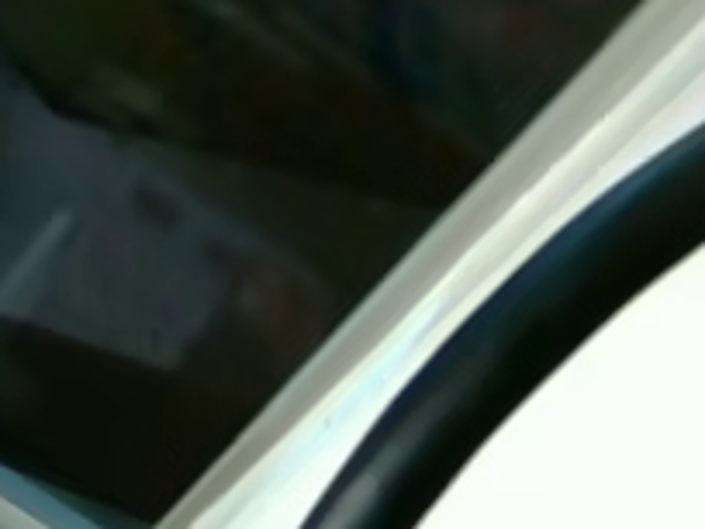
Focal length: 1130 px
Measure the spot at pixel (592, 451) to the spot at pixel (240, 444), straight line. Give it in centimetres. Just about 26.1 centimetres.
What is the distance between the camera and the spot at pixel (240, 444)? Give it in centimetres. 79.3 centimetres or so.
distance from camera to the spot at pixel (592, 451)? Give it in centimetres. Estimated at 63.8 centimetres.
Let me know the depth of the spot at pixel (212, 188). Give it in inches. Around 26.1 inches.
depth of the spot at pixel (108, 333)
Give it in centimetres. It's 77.2 centimetres away.
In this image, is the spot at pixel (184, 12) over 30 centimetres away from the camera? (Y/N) Y
